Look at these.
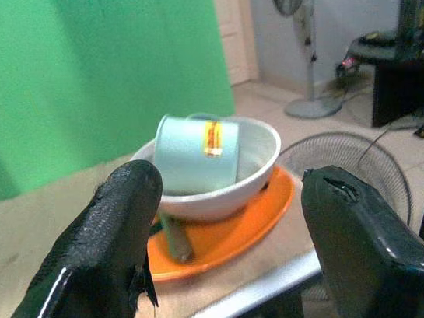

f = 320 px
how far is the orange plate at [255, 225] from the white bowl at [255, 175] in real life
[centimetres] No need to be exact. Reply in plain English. Straight-line distance, the white bowl at [255, 175] to the orange plate at [255, 225]: 5 cm.
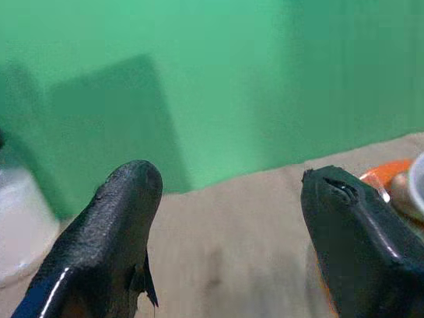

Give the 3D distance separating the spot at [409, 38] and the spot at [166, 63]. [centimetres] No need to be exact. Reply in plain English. The distance separating the spot at [409, 38] and the spot at [166, 63] is roughly 29 cm.
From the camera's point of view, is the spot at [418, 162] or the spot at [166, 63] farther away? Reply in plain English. Between the spot at [166, 63] and the spot at [418, 162], the one lying at greater depth is the spot at [166, 63].
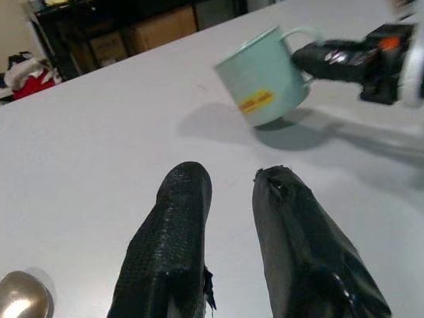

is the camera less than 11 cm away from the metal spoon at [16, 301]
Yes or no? no
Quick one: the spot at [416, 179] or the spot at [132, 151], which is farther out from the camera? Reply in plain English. For the spot at [132, 151] versus the spot at [416, 179], the deeper object is the spot at [132, 151].
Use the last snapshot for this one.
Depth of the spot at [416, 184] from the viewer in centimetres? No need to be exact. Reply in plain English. The distance between the lens and the spot at [416, 184] is 26 cm.
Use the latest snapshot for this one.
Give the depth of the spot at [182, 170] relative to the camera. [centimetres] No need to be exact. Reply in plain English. The spot at [182, 170] appears at a camera distance of 9 cm.
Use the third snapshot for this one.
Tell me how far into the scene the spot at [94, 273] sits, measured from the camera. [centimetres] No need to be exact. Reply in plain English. The depth of the spot at [94, 273] is 25 cm.
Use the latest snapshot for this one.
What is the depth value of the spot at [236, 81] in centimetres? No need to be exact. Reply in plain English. Judging by eye, the spot at [236, 81] is 30 cm from the camera.
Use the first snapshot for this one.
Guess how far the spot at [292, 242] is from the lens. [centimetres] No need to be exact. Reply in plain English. The camera sees the spot at [292, 242] at a depth of 29 cm.
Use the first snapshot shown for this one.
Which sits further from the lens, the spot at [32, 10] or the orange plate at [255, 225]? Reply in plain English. Comparing how far the orange plate at [255, 225] and the spot at [32, 10] are from the camera, the farther is the spot at [32, 10].
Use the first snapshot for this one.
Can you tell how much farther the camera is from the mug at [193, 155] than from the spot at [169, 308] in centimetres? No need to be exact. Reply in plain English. The front-to-back separation from the spot at [169, 308] back to the mug at [193, 155] is 4 cm.
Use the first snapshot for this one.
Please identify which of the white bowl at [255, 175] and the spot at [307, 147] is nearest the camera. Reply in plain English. Of the white bowl at [255, 175] and the spot at [307, 147], the lower depth value goes to the white bowl at [255, 175].
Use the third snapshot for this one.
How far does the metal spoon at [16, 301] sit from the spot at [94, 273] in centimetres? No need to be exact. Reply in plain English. The estimated distance from the metal spoon at [16, 301] to the spot at [94, 273] is 5 cm.
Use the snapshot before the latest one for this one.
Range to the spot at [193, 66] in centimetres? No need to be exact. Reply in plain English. Measured from the camera, the spot at [193, 66] is 36 cm away.
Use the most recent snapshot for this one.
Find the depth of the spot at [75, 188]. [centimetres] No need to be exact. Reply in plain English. Relative to the camera, the spot at [75, 188] sits at a depth of 34 cm.
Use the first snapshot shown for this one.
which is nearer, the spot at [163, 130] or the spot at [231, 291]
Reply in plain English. The nearer to the camera, of the spot at [163, 130] and the spot at [231, 291], is the spot at [231, 291].
